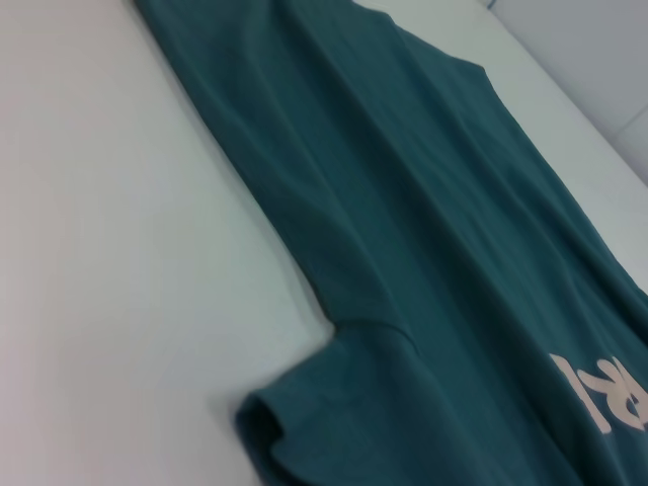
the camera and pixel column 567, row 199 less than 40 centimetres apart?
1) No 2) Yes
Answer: 1
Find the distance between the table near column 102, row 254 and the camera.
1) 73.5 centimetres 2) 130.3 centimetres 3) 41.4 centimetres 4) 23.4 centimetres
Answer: 4
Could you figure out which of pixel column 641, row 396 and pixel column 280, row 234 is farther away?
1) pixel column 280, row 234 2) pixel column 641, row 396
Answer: 2
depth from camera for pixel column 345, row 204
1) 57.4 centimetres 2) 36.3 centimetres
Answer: 2
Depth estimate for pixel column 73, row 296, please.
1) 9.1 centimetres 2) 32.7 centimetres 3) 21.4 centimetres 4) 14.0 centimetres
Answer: 3
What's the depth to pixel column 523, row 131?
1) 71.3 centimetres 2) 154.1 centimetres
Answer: 1
